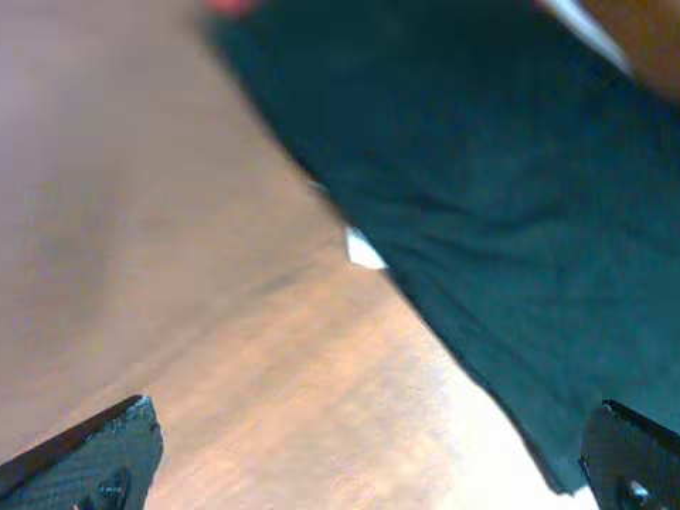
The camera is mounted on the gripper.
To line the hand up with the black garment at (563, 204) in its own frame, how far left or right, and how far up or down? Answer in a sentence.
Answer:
It's 6.5 inches right and 2.2 inches down.
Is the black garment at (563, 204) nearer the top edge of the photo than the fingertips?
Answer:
Yes.
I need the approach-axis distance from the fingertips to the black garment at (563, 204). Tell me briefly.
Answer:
Approximately 12.3 inches.
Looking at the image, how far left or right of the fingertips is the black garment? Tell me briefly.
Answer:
6.5 inches right or so.
